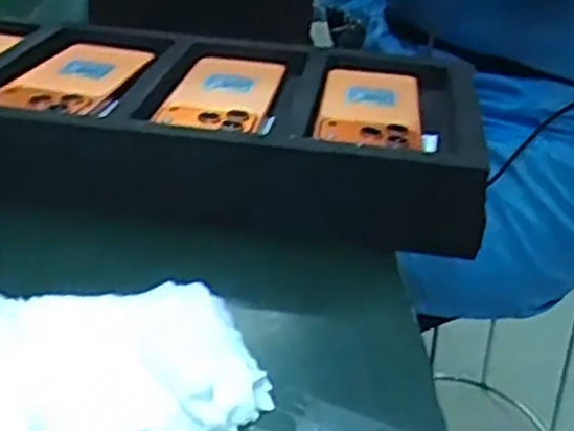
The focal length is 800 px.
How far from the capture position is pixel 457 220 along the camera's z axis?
1.636 ft

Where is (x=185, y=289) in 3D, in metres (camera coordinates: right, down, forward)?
(-0.058, 0.042, 0.457)

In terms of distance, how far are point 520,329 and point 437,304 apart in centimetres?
50.1

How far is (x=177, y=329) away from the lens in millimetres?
416

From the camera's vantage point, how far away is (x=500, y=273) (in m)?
0.932

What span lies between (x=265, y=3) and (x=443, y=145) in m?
0.310

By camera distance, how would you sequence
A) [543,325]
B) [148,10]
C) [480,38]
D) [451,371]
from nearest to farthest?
[148,10], [480,38], [543,325], [451,371]

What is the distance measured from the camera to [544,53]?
0.894 metres

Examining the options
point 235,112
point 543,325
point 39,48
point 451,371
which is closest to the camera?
point 235,112

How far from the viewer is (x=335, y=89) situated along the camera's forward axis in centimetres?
63.9

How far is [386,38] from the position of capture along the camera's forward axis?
1.025 meters

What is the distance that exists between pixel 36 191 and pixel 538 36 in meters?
0.584

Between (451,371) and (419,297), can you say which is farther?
(451,371)

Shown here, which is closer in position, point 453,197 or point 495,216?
point 453,197

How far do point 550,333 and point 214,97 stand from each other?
900 mm

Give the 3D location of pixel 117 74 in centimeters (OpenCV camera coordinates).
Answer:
(-13.5, -11.3, 64.3)

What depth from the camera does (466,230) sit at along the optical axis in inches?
19.92

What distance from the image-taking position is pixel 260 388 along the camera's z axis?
15.43 inches

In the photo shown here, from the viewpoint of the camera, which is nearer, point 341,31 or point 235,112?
point 235,112

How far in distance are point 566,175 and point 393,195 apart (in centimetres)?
48.8

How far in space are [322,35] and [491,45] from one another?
0.211 meters

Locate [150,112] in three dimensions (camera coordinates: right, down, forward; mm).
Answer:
(-97, -73, 566)

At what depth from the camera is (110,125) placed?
52.2 cm
